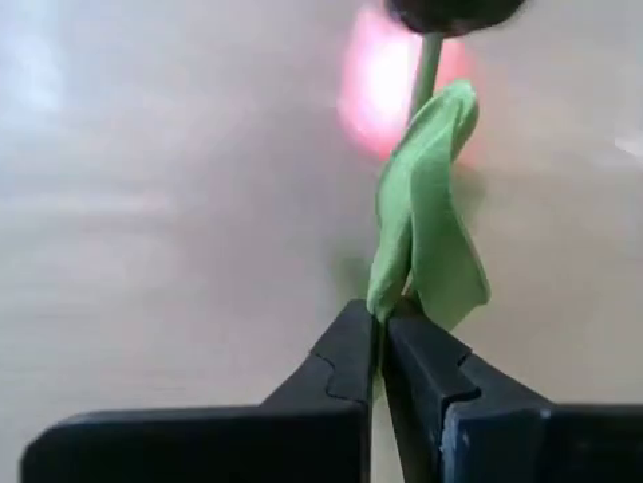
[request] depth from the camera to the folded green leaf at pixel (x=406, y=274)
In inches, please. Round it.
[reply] 4 in
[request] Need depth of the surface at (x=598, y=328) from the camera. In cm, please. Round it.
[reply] 17 cm
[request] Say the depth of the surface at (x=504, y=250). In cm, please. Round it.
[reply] 16 cm
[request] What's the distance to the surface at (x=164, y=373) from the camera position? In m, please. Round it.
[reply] 0.17 m
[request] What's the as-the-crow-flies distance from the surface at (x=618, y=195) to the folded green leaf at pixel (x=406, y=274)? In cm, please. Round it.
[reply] 12 cm
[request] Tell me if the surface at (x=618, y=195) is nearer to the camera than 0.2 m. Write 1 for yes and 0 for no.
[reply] 1
